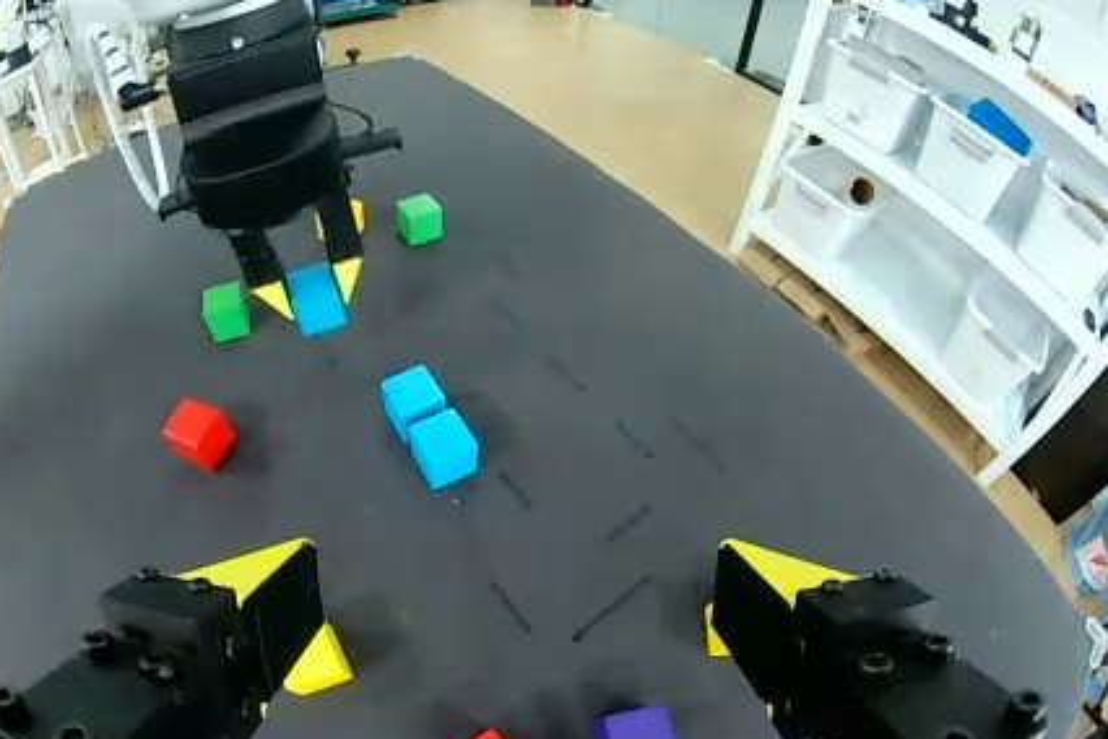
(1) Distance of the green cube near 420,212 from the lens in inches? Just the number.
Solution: 17.5
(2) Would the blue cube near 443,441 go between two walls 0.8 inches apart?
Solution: nope
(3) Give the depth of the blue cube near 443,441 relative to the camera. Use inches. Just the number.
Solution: 11.9
